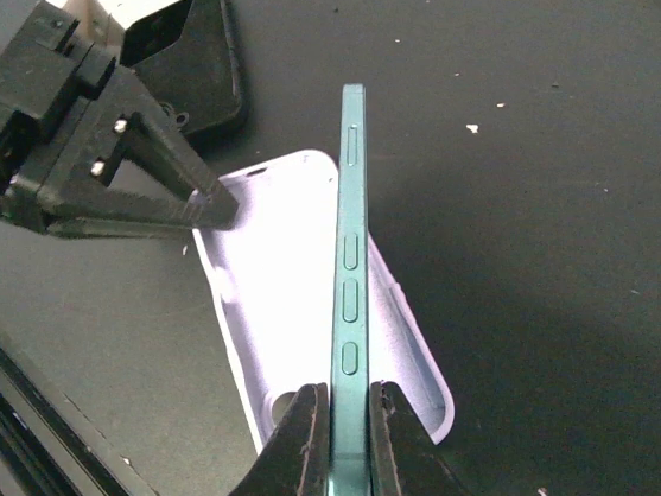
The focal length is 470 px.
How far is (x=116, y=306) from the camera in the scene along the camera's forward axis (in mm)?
259

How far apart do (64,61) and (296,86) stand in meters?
0.140

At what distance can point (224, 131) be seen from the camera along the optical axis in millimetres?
280

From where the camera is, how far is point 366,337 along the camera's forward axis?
99 mm

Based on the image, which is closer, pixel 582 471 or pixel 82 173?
pixel 582 471

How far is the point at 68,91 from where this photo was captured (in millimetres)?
173

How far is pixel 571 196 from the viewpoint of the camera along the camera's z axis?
19.7 cm

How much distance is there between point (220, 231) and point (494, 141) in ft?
0.476

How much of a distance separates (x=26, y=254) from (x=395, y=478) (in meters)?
0.323

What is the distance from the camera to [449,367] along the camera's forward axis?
7.32 inches

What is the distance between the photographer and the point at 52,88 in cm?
16.4

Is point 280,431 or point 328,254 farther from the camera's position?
point 328,254

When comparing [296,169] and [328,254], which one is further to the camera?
[296,169]

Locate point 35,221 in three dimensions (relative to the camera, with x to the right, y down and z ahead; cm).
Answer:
(-12.9, -1.2, 20.2)

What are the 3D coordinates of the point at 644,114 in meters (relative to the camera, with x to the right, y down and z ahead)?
(0.138, -0.059, 0.200)

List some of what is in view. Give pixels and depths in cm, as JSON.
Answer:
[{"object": "purple phone case", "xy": [271, 281], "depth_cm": 22.6}]

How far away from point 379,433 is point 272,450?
16 millimetres

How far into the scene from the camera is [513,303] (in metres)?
0.188
